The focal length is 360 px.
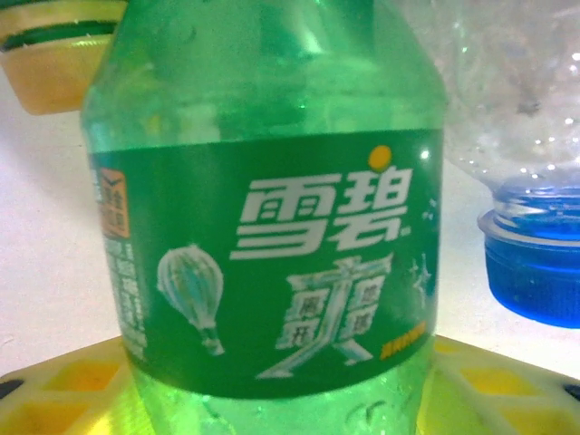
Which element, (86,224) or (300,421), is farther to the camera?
(86,224)

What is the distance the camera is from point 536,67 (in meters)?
0.088

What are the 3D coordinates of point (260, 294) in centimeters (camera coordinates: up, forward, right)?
(-1.1, 5.3, -0.4)

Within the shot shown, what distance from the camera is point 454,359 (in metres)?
0.073

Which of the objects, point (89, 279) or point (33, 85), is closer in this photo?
point (33, 85)

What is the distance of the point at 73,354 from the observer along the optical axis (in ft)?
0.239

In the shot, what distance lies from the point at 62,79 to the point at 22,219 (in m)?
0.059

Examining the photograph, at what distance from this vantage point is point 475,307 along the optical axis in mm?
102

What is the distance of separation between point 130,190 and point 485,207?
8.8 cm

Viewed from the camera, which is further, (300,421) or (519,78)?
(519,78)

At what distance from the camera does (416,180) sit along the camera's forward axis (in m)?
0.058

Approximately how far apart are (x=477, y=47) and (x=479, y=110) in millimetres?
15

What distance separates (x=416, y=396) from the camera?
0.226 feet

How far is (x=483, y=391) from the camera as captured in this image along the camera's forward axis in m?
0.066

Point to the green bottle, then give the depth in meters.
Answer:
[273, 227], 0.051 meters

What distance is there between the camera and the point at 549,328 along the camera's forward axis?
10.1 cm

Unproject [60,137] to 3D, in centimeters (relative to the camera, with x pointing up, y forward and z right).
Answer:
(2.3, 10.3, -6.7)

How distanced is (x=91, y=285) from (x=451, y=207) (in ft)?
0.364
